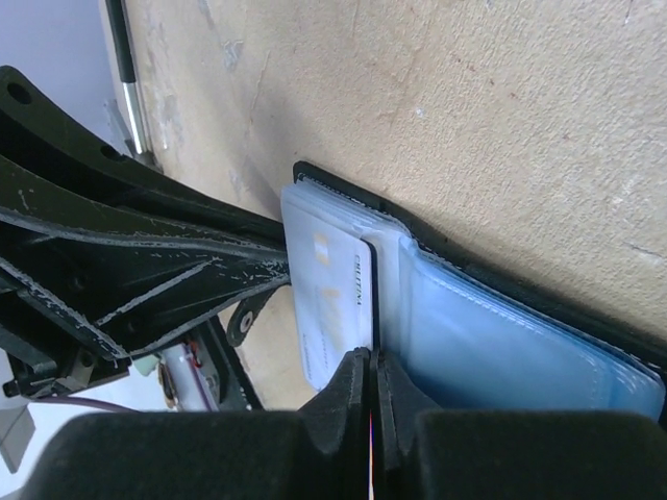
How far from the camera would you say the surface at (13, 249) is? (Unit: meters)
~0.154 m
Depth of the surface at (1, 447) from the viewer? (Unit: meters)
~1.175 m
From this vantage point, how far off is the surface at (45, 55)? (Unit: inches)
~20.8 in
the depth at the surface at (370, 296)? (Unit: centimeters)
~13.8 cm
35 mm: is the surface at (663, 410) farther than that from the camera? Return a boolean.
true
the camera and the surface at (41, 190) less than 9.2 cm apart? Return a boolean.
false
